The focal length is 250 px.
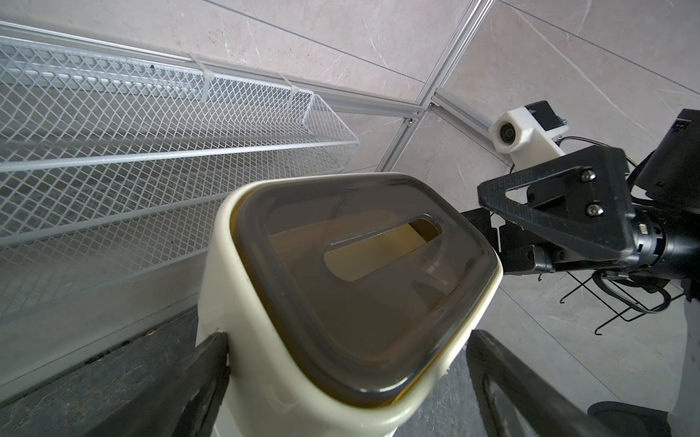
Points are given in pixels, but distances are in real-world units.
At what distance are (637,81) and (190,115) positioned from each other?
0.741 m

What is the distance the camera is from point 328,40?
344 mm

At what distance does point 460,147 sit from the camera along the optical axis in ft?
2.155

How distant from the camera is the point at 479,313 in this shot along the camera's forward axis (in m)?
0.133

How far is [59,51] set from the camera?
0.170 m

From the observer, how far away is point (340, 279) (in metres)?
0.111

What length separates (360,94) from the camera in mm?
448

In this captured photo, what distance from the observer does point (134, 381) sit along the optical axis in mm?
383

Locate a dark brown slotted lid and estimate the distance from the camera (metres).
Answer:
[322,295], 0.100 metres

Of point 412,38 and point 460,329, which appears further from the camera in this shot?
point 412,38

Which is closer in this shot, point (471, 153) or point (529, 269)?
point (529, 269)

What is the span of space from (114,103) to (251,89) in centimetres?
12.5

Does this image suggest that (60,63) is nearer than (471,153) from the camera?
Yes

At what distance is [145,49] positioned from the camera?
0.717 feet

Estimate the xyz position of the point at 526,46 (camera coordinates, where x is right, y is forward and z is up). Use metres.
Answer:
(0.389, 0.528, 0.356)

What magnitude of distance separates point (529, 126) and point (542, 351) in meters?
0.699

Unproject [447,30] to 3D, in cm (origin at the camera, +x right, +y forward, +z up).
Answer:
(22.0, 54.3, 40.1)

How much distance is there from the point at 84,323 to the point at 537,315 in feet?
3.036
